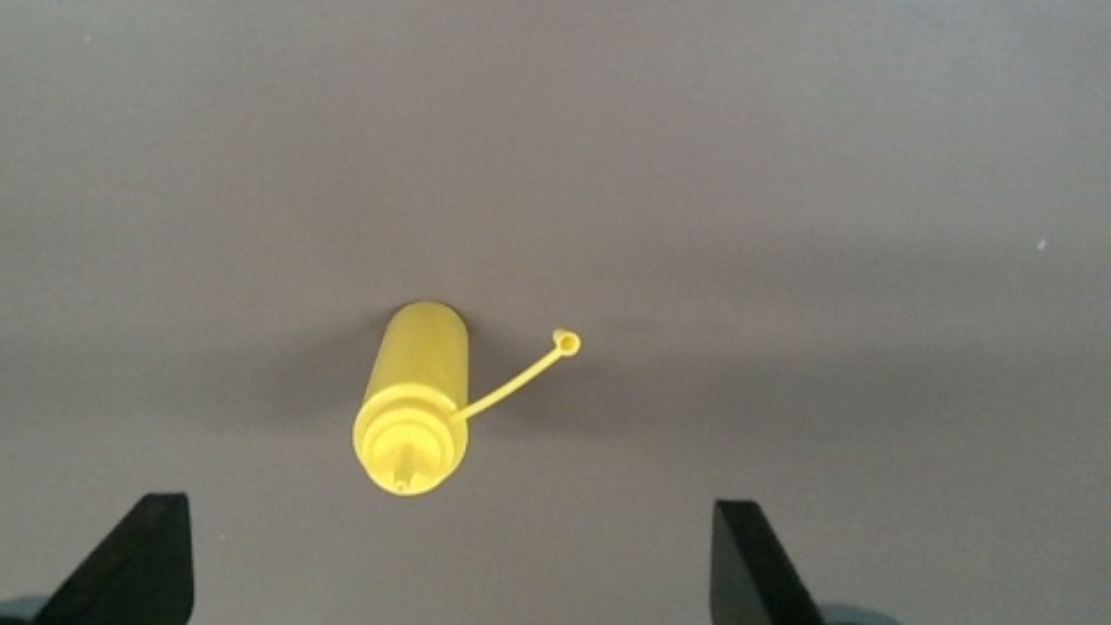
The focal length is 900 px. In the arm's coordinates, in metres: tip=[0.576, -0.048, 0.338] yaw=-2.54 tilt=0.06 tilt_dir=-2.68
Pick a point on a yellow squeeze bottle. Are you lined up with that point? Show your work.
Yellow squeeze bottle: pixel (411, 434)
Spot straight below the gripper: (458, 227)
Offset right in the picture: about -0.019 m
Offset up in the picture: about -0.058 m
Picture right, in the arm's axes = (cos(yaw), sin(yaw)) = (cos(-2.54), sin(-2.54)) = (-0.824, -0.566)
Picture up, in the arm's axes = (-sin(yaw), cos(yaw)) = (0.566, -0.824)
Move = offset right * picture right + offset up * picture up = -0.019 * (-0.824, -0.566) + (-0.058) * (0.566, -0.824) = (-0.017, 0.059) m
Target = tip + move = (0.576, -0.048) + (-0.017, 0.059) = (0.559, 0.011) m
Distance to move = sqrt((-0.017)^2 + 0.059^2) = 0.061 m
Lined up (within 0.02 m)? 0.061 >= 0.02, so no
